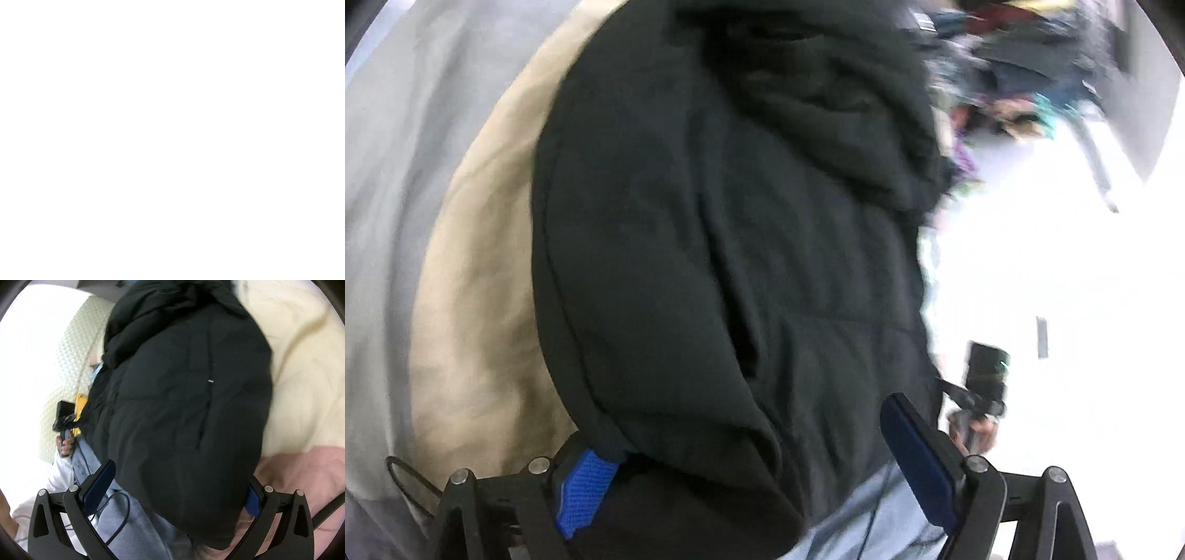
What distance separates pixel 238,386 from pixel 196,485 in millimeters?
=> 91 millimetres.
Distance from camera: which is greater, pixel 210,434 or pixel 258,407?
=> Pixel 210,434.
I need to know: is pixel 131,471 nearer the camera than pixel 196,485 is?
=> No.
